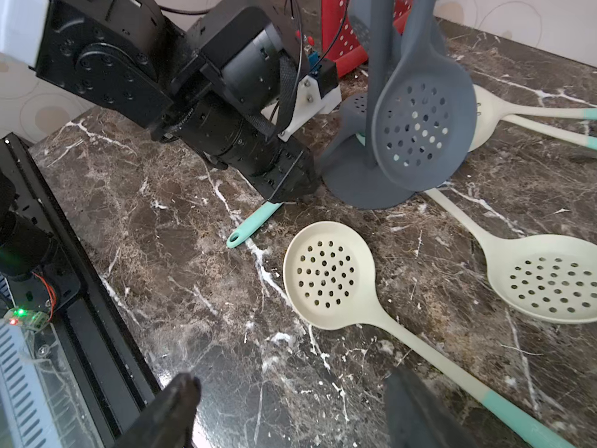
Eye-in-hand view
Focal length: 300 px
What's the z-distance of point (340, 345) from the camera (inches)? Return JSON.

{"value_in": 12}

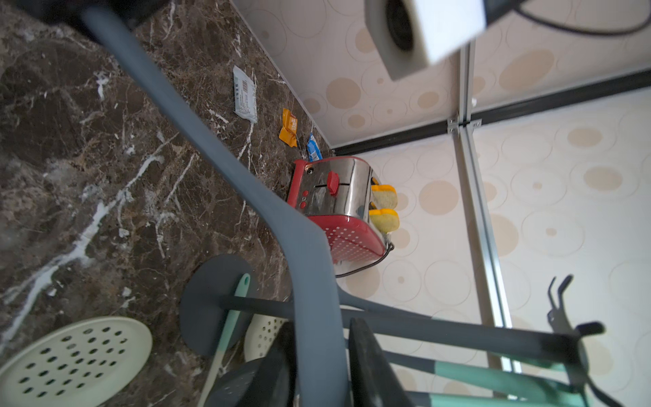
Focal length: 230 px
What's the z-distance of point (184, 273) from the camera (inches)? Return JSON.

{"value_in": 12}

